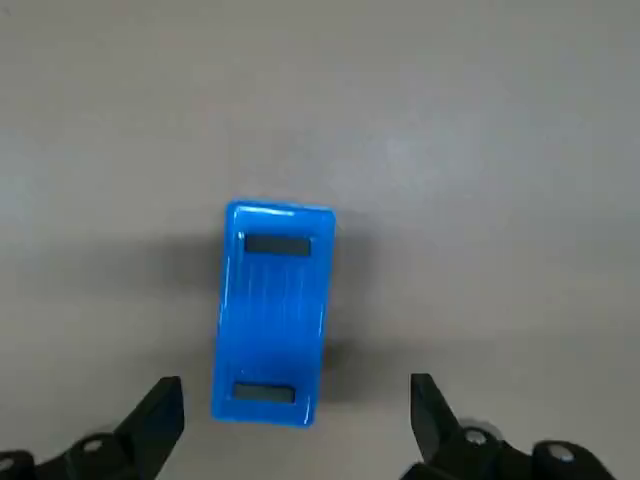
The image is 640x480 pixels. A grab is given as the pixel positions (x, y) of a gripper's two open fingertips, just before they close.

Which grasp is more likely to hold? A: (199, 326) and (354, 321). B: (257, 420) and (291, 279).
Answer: A

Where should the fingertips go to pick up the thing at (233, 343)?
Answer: [[211, 298], [345, 313]]

